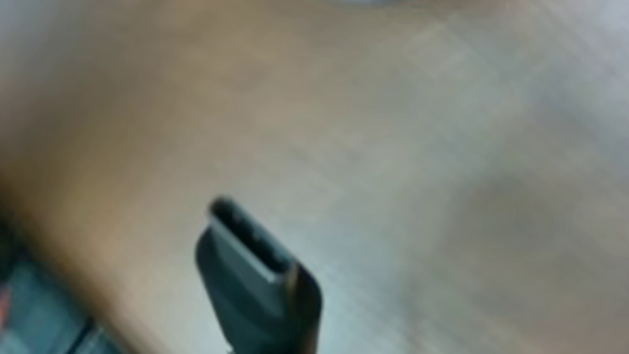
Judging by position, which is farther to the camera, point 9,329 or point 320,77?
point 9,329

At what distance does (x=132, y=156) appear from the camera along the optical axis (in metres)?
0.359

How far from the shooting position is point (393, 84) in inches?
11.35

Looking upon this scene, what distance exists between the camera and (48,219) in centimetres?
39.7

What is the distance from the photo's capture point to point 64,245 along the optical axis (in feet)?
1.295

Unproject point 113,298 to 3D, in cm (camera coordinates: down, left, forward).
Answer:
(8.6, 14.2, 38.3)

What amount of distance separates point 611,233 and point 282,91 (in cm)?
17.8

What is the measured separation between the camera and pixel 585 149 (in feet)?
0.852

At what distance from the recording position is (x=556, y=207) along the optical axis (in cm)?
26.8

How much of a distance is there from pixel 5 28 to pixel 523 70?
0.348 meters

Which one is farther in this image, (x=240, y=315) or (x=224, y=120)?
(x=224, y=120)

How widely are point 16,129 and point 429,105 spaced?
302 millimetres

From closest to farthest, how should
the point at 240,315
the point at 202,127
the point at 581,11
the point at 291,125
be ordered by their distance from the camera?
the point at 240,315 → the point at 581,11 → the point at 291,125 → the point at 202,127

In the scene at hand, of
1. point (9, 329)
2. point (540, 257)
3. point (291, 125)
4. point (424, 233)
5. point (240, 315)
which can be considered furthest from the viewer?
point (9, 329)

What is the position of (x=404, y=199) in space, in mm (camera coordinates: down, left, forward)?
(12, -46, 295)

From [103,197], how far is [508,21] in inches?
10.76

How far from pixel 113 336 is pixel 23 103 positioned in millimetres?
181

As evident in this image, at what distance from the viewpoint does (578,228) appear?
26.5 cm

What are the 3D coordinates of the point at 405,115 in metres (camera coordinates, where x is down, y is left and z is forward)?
(-0.031, -0.046, 0.288)

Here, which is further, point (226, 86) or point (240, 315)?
point (226, 86)

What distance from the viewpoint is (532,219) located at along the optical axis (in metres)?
0.272

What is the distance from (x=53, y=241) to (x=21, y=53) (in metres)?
0.138

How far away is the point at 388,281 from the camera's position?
0.998 ft
